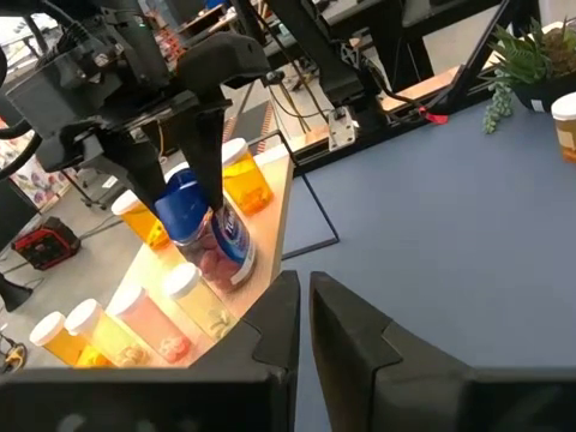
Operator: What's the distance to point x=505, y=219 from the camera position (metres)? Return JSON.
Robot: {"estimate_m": 0.432}
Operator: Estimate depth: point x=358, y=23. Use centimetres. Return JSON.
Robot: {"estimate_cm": 95.8}
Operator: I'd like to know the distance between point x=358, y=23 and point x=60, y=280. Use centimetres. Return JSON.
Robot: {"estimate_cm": 322.7}
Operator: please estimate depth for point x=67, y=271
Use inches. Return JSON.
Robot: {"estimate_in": 127.3}
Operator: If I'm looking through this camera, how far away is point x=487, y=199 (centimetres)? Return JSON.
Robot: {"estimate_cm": 46.6}
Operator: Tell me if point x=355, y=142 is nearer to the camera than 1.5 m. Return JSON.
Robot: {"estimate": true}
